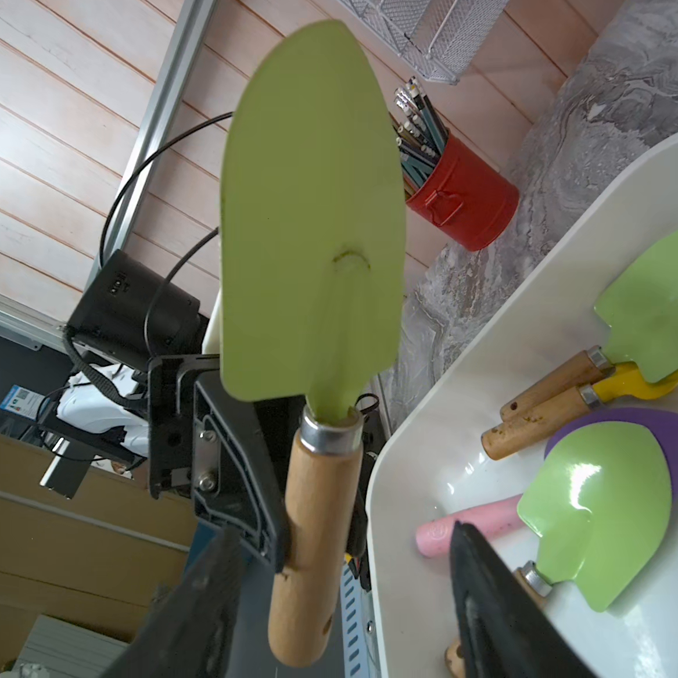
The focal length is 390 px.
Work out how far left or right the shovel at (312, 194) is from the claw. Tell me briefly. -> Approximately 0.010 m to the left.
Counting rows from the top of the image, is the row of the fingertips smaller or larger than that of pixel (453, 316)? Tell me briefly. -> The row number is larger for the fingertips.
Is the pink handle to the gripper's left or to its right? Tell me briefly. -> Right, I think.
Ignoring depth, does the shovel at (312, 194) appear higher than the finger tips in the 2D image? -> Yes.
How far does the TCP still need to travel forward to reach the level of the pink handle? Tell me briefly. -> It's 0.135 m.
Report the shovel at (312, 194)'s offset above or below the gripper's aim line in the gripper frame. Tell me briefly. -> 0.072 m up in the tool frame.
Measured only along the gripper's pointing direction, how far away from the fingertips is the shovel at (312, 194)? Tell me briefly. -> It's 0.033 m.
